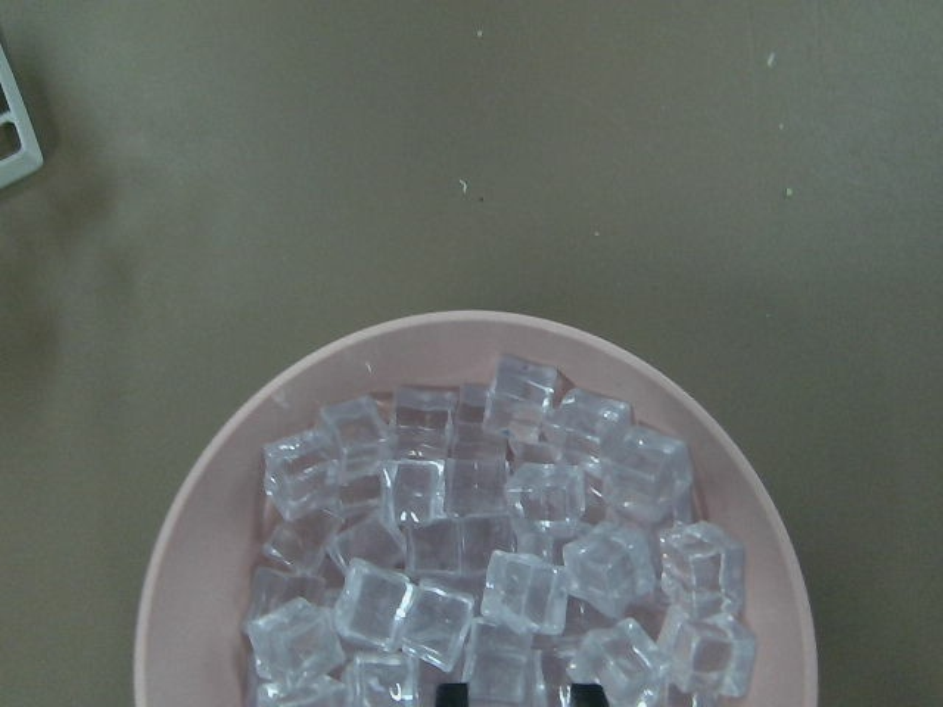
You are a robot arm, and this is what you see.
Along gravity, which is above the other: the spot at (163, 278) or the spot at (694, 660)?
The spot at (694, 660).
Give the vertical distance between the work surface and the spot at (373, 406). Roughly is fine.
About 2 inches.
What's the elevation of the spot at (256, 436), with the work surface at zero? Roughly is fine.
About 3 inches.
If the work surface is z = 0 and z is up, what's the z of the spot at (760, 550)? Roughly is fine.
About 3 inches.
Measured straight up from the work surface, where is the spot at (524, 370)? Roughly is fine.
About 3 inches.
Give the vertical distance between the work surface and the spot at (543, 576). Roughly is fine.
About 2 inches.
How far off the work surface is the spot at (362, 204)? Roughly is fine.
About 0 inches.
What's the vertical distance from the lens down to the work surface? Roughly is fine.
About 12 inches.
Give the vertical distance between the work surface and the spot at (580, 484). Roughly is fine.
About 2 inches.
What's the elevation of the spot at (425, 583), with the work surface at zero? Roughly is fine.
About 2 inches.
